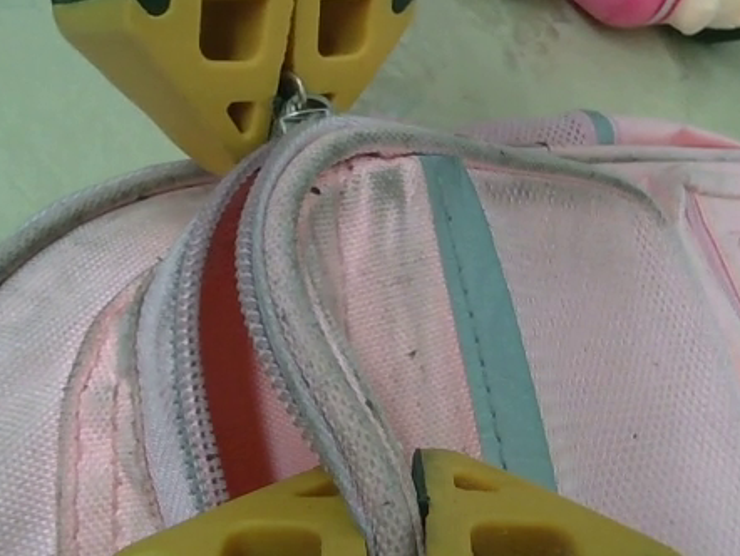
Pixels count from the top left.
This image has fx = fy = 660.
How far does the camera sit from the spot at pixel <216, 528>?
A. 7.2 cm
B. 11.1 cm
A
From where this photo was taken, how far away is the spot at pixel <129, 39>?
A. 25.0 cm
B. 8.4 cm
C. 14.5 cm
B
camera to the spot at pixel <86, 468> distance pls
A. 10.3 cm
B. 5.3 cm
A
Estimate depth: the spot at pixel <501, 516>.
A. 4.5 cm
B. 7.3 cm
B
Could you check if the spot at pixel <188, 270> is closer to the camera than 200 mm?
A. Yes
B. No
A
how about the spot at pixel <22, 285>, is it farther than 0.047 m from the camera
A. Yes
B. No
A
